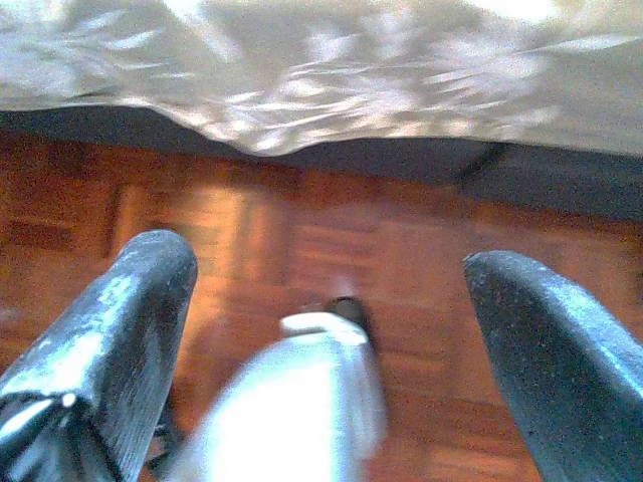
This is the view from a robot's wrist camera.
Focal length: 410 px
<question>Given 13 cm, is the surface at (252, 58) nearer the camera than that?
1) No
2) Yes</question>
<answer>1)</answer>
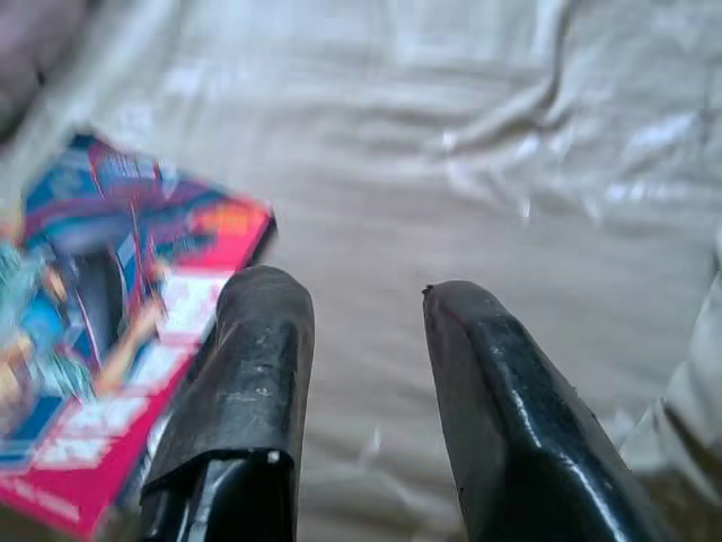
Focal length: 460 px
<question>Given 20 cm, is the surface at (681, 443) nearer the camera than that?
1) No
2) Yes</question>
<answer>1)</answer>
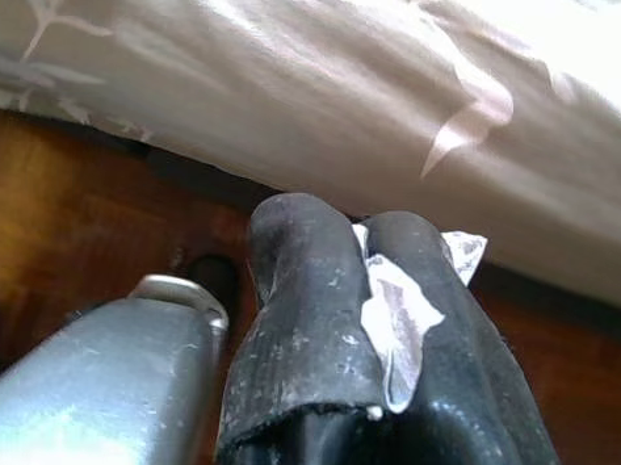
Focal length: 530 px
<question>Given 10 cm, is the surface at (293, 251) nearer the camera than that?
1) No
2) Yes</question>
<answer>2)</answer>
